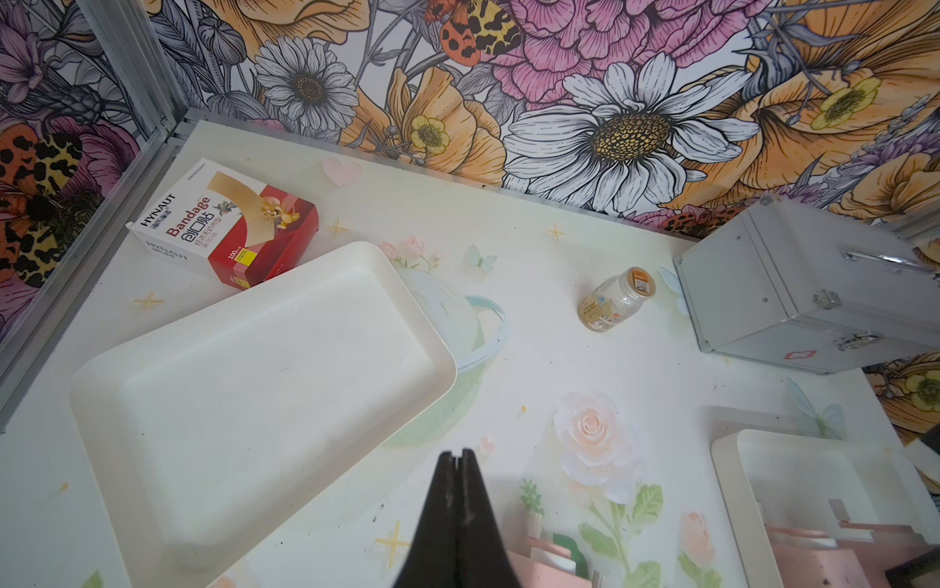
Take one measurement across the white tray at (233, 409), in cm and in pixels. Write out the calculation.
Actual size ~ 18.8 cm
Edges: (218, 303), (306, 502)
Apparent size = sqrt((306 - 218)**2 + (502 - 303)**2) = 218 px
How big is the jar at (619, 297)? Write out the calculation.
Actual size ~ 10.3 cm
Edges: (582, 322), (651, 276)
Apparent size = sqrt((651 - 582)**2 + (322 - 276)**2) = 83 px
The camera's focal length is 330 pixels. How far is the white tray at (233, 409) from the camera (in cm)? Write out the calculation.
Depth = focal length * actual size / apparent size = 330 * 18.8 / 218 = 28.5 cm
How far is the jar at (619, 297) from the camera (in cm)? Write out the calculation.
Depth = focal length * actual size / apparent size = 330 * 10.3 / 83 = 41.0 cm
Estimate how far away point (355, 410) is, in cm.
32.9
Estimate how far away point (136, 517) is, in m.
0.244
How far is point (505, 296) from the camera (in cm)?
44.7
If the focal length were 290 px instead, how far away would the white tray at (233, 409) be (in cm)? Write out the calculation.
Depth = focal length * actual size / apparent size = 290 * 18.8 / 218 = 25.0 cm
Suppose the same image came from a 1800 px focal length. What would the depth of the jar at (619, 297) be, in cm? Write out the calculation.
Depth = focal length * actual size / apparent size = 1800 * 10.3 / 83 = 223.4 cm
